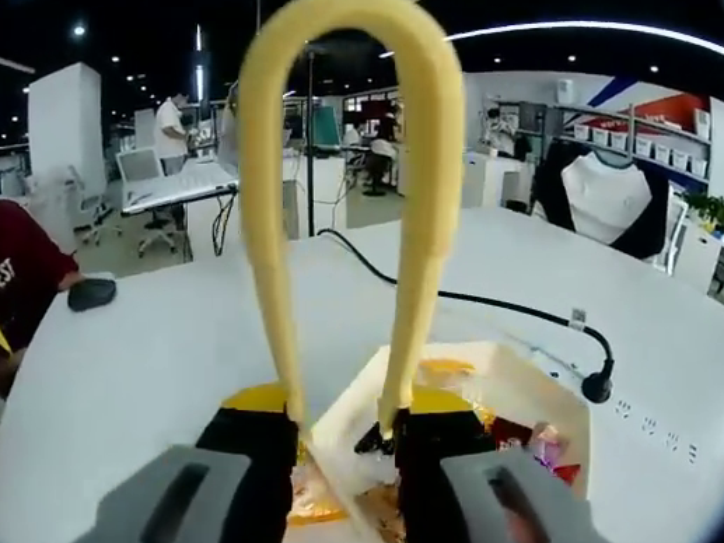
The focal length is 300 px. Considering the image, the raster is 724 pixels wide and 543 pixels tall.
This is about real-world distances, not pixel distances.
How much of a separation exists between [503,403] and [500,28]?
13.213 feet

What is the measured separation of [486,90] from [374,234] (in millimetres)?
5512

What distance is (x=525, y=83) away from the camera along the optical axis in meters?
3.701

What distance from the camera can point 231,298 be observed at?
1.201ft

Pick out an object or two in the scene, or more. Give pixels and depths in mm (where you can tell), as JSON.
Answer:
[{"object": "orange sweet", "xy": [311, 500], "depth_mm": 136}, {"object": "mouse", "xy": [91, 291]}, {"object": "plug", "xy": [595, 386]}, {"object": "tray", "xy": [371, 400]}]

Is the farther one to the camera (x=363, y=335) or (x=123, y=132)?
(x=123, y=132)

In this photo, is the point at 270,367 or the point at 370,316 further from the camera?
the point at 370,316

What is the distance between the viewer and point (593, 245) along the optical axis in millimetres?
589

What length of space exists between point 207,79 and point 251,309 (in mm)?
5325

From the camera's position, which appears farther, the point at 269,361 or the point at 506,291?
the point at 506,291

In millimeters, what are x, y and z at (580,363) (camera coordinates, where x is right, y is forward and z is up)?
(244, 251, -107)

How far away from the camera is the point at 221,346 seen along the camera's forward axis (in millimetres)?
281

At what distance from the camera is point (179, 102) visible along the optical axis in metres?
2.374

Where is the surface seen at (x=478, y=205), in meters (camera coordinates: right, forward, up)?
(1.280, 2.995, 0.710)

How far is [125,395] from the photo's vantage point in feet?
0.637

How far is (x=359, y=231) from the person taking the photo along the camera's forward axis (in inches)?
24.02

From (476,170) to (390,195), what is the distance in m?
1.566

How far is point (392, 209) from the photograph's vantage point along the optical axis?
3557 mm
